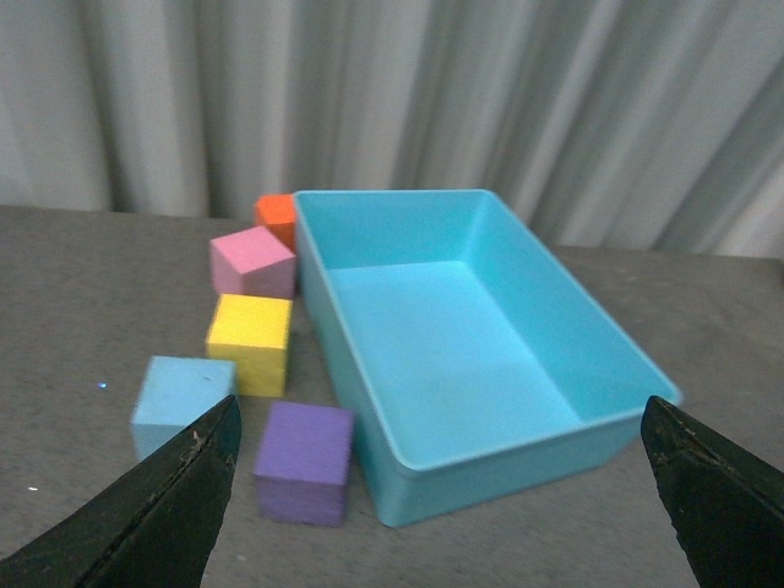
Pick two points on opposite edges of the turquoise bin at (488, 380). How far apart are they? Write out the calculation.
True span ~ 24.8 cm
Edges: (328, 369), (578, 285)
Span in pixels = sqrt((578 - 328)**2 + (369 - 285)**2) = 264 px
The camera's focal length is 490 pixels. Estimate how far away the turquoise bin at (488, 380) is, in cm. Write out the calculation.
Depth = focal length * true span / span in pixels = 490 * 24.8 / 264 = 46.0 cm
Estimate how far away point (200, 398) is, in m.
0.344
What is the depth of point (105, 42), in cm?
50.5
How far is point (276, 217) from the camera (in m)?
0.538
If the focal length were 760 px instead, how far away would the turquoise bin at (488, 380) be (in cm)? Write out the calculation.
Depth = focal length * true span / span in pixels = 760 * 24.8 / 264 = 71.4 cm
